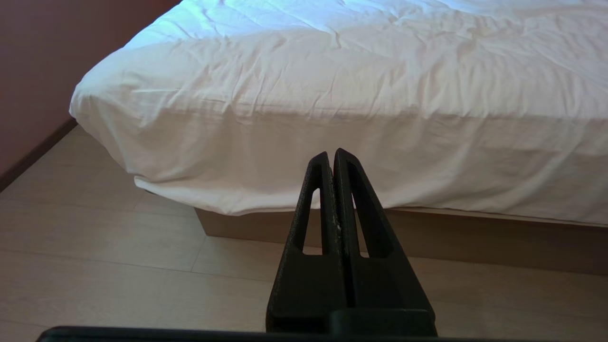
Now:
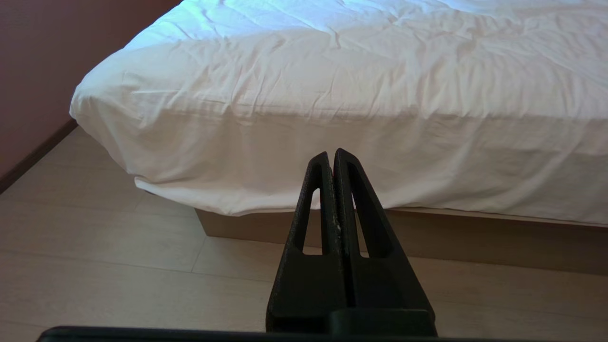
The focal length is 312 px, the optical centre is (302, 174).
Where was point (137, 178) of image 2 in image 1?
[136, 178]
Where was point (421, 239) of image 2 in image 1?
[421, 239]
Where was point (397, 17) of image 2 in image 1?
[397, 17]
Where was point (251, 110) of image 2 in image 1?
[251, 110]
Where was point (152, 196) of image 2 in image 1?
[152, 195]
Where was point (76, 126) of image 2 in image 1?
[75, 125]
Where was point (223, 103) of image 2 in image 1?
[223, 102]
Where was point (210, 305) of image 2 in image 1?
[209, 305]
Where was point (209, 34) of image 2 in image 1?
[210, 33]
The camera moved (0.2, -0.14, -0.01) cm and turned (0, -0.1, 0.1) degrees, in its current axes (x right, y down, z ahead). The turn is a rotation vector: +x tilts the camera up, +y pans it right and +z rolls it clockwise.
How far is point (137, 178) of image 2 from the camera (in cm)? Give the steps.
Same point in image 1: (136, 178)
Lens distortion: small
With the camera's turn undone = (136, 178) rotated by (0, 0.1, -0.1) degrees = (137, 178)
Shift in x = 137 - 137 = 0 px, too small to triangulate
Depth ≈ 74.2 cm
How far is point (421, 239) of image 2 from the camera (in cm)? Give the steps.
Same point in image 1: (421, 239)
Lens distortion: small
With the camera's turn undone = (421, 239) rotated by (0, 0.1, -0.1) degrees = (422, 239)
Shift in x = 422 - 421 = 1 px, too small to triangulate
Depth ≈ 87.6 cm
